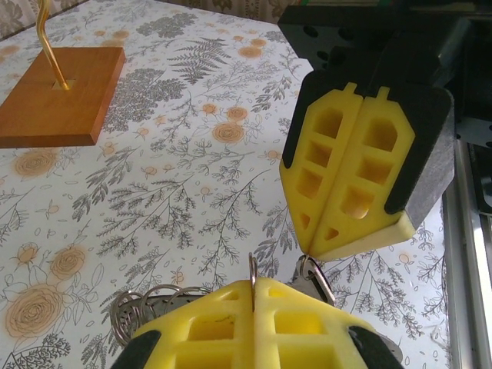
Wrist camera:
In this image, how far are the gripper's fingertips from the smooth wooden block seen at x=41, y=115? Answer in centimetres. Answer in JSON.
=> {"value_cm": 38.2}
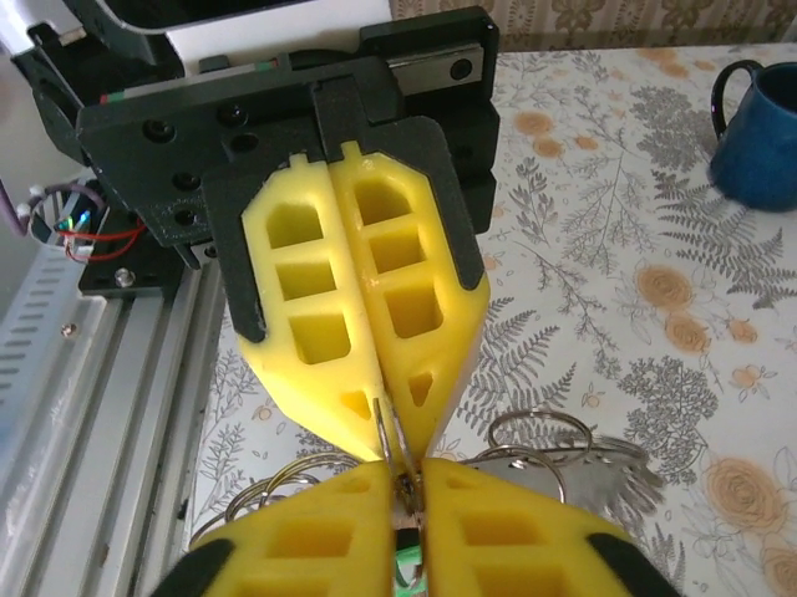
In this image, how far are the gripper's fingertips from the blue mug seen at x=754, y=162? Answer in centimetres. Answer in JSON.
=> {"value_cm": 42.2}
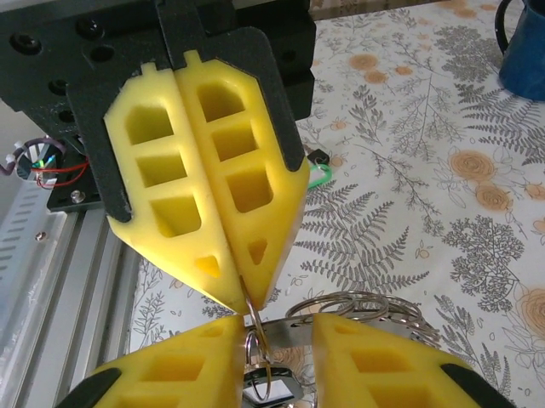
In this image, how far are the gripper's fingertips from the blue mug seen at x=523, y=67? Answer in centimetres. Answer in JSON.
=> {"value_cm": 41.1}
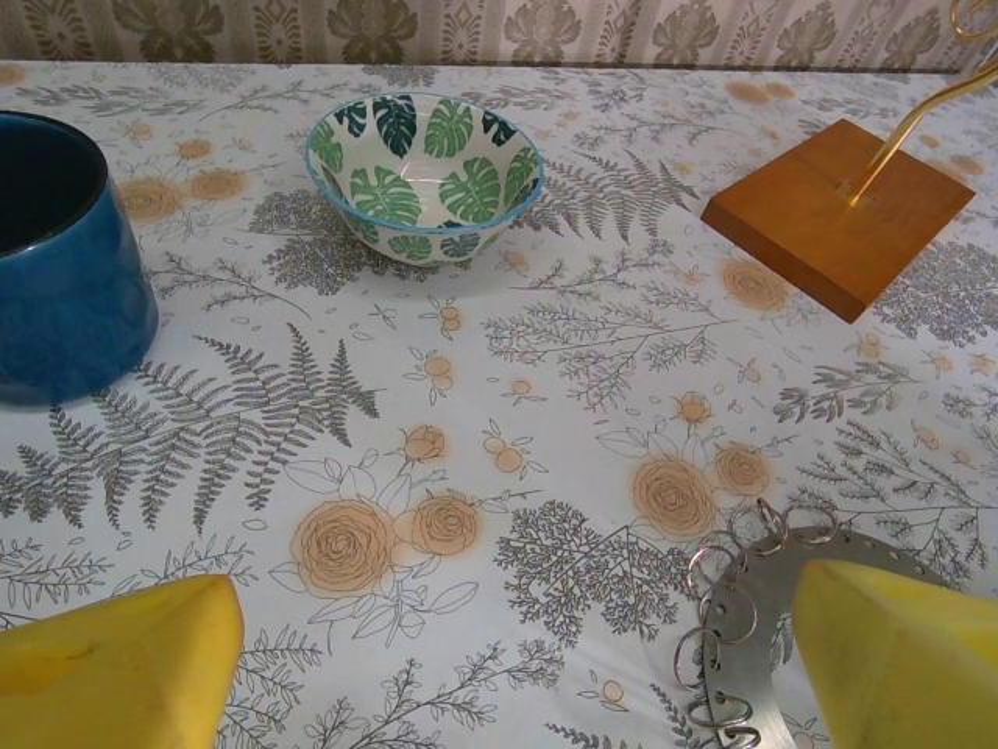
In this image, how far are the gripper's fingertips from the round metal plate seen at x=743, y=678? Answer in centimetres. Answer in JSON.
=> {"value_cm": 18.8}
